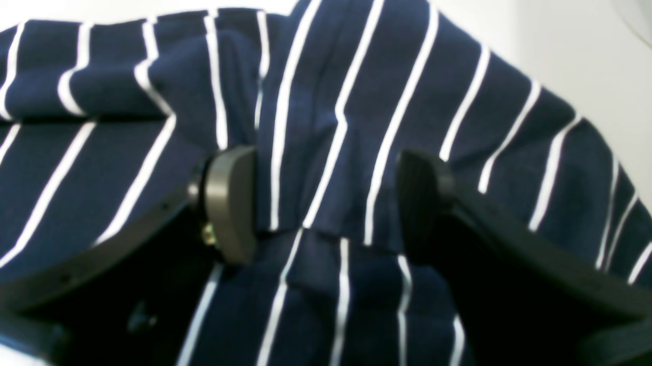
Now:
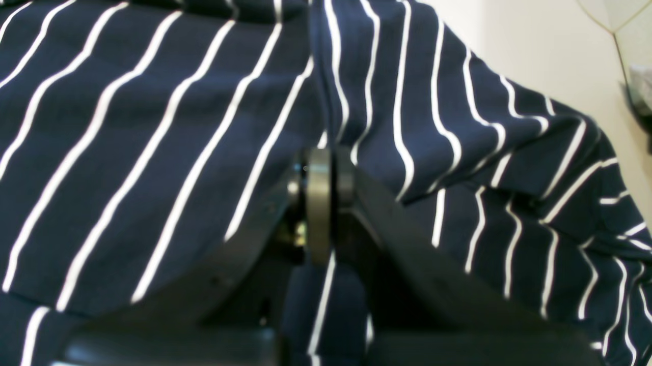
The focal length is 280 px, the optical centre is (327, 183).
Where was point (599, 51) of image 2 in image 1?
out of view
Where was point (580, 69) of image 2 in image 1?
[637, 106]
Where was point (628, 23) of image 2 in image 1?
out of view
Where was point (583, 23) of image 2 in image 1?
[632, 36]
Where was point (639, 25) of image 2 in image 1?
out of view
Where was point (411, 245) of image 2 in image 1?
on the gripper
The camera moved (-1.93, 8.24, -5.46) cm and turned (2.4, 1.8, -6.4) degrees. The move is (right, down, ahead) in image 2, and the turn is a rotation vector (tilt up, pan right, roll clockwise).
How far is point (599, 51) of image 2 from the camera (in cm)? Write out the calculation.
Same point in image 1: out of view, so can't triangulate
Estimated depth ~ 26.6 cm
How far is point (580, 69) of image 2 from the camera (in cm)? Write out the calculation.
Same point in image 1: (637, 106)
Lens distortion: too large to triangulate
Estimated depth ~ 24.9 cm
